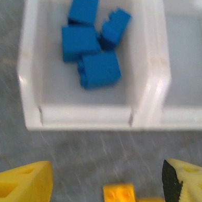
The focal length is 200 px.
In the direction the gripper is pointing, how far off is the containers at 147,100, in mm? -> That'd be 106 mm.
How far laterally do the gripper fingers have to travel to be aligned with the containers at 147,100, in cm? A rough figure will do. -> 4 cm to the right to line up with the containers at 147,100.
